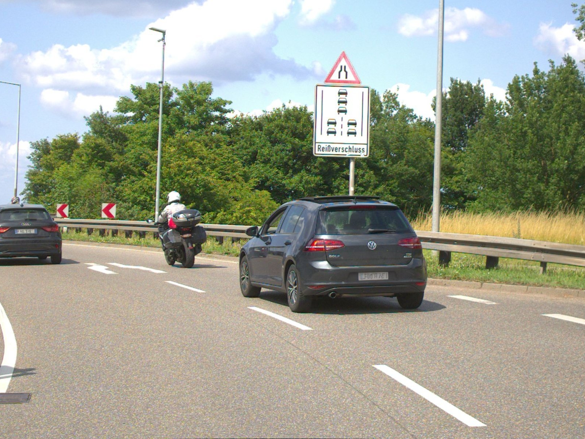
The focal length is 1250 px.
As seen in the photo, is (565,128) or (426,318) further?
(565,128)

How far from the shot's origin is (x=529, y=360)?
458 inches

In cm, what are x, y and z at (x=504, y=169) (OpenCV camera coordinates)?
(1229, -285, 7289)

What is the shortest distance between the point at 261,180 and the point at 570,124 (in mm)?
17460

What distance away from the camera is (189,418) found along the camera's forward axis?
342 inches

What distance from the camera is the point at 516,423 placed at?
8.58 metres

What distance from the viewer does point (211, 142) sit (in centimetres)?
6837

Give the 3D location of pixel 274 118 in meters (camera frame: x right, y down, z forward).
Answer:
(-1.07, -5.83, 72.96)

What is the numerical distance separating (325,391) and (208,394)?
3.17ft

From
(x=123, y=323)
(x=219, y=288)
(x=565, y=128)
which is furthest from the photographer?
(x=565, y=128)

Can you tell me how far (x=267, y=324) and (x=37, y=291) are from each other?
6.77 m

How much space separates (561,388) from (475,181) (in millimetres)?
64026

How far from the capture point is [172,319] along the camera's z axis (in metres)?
15.6

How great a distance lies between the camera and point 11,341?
13352mm

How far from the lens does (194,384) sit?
1032 cm

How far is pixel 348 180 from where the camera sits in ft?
229

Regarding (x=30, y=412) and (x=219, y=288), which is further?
(x=219, y=288)

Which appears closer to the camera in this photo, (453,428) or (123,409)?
(453,428)

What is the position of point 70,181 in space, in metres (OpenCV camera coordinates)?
(-10.69, -1.80, 60.11)

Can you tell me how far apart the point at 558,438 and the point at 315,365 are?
358 centimetres

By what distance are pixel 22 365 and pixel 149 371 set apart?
1.29 m

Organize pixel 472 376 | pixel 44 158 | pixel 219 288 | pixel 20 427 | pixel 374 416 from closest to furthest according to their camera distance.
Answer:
pixel 20 427 < pixel 374 416 < pixel 472 376 < pixel 219 288 < pixel 44 158

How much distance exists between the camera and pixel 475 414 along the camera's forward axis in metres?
8.97
